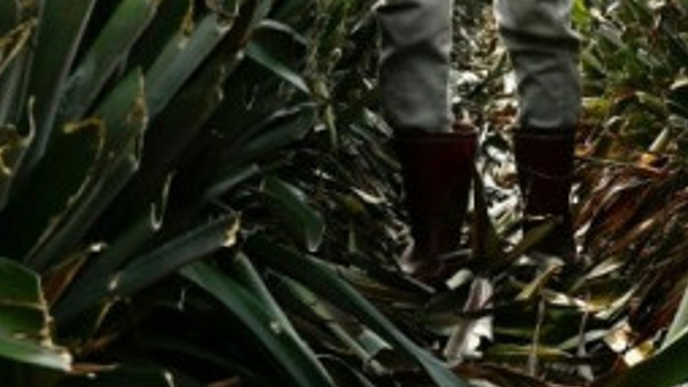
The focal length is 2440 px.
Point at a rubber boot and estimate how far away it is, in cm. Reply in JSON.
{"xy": [434, 196], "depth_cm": 413.5}
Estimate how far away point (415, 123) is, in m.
4.15
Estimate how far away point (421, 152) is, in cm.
414.0
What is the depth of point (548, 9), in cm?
423.0
